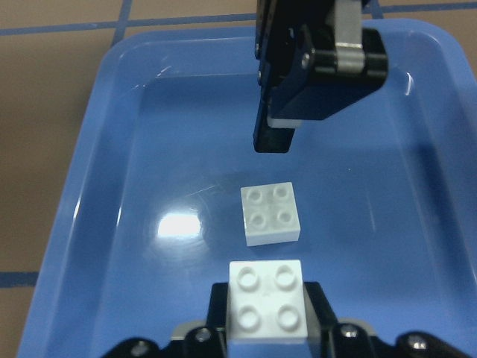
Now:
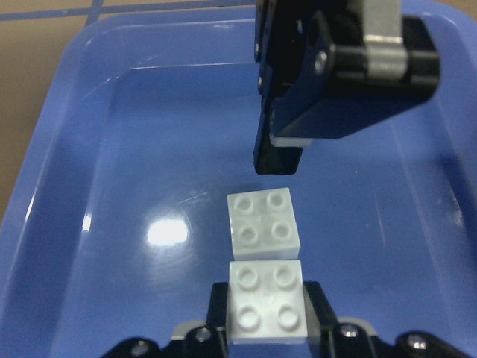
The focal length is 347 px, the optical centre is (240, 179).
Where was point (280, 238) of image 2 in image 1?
[284, 223]
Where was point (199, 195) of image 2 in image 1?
[216, 187]
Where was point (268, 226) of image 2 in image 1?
[274, 213]
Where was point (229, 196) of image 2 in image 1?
[242, 189]
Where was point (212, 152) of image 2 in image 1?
[226, 150]
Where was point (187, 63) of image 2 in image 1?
[204, 72]
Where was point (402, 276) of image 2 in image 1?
[386, 254]
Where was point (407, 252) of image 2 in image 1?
[391, 234]
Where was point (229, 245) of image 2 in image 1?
[242, 228]
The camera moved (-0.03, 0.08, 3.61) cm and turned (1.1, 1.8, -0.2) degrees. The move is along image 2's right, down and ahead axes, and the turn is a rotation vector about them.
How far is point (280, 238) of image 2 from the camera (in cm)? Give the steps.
Match in image 1: (284, 223)
Lens distortion: small
With the camera's turn undone = (284, 223) rotated by (-1.1, -1.8, 0.2) degrees = (273, 230)
Disparity in y = 230 - 238 = -8 px, too small to triangulate
Depth ≈ 16.1 cm
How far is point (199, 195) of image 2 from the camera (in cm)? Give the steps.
Match in image 1: (216, 187)
Lens distortion: small
With the camera's turn undone = (216, 187) rotated by (-1.1, -1.8, 0.2) degrees = (205, 194)
Disparity in x = 205 - 199 = 6 px, too small to triangulate
Depth ≈ 19.9 cm
